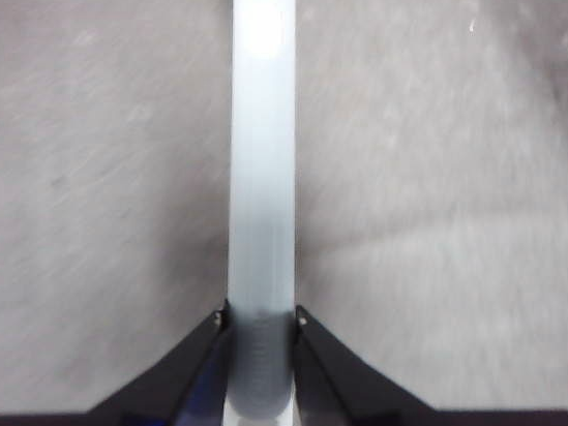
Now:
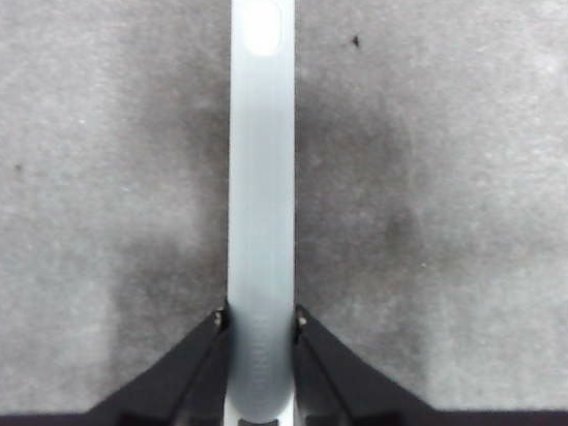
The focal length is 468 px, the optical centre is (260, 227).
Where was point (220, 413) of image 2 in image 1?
moved
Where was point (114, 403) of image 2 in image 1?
on the gripper
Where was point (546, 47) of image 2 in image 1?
[395, 134]
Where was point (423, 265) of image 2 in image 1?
[344, 246]
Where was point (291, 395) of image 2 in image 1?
moved
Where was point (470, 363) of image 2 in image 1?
[374, 292]
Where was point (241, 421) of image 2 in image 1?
moved
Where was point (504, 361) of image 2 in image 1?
[391, 289]
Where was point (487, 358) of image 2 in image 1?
[383, 288]
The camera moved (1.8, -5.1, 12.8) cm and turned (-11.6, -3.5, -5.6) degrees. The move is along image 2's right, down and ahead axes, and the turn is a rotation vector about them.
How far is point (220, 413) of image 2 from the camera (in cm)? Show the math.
Match in image 1: it moved, so can't triangulate
Depth: about 12.1 cm
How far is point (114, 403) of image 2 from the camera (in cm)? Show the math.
Match in image 1: it moves with the camera, so can't triangulate
Depth: about 8.1 cm
